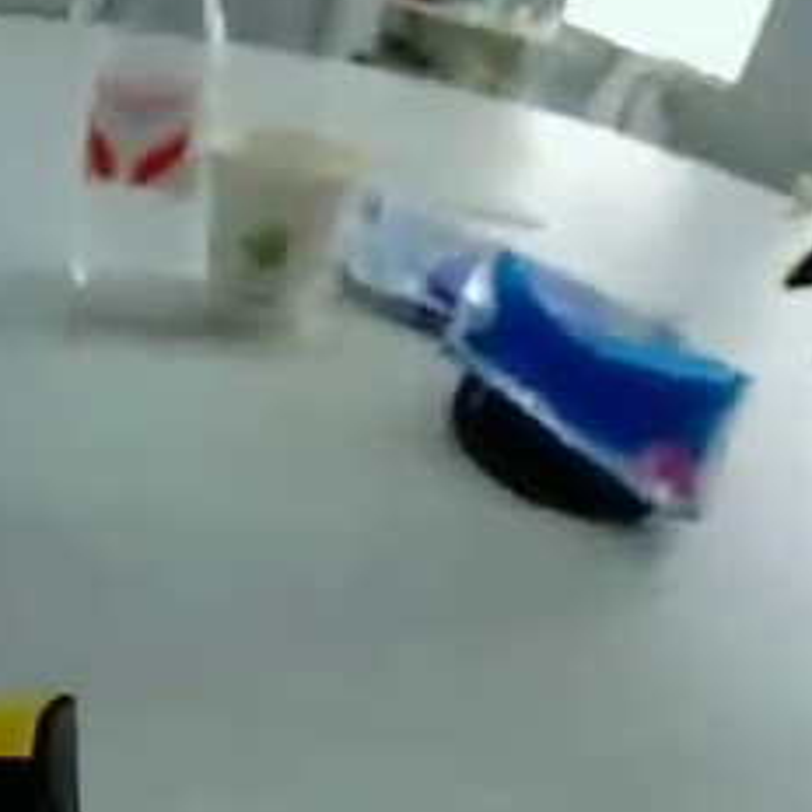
Operator: If someone behind the camera can't find the blue packet near (600, 372), should I say check to the left or right of the cup?
Robot: right
Operator: If you crop this photo a little at a time from the bottom edge, which of the cup or the blue packet near (600, 372) gets cut off first?
Robot: the blue packet
Operator: After swapping the positions of the cup and the blue packet near (600, 372) in an editor, which side of the cup is the blue packet near (600, 372) on, right or left?
Robot: left
Operator: When a scanner sweeps this picture from top to bottom, does it reach the cup later than the blue packet near (600, 372)?
Robot: no
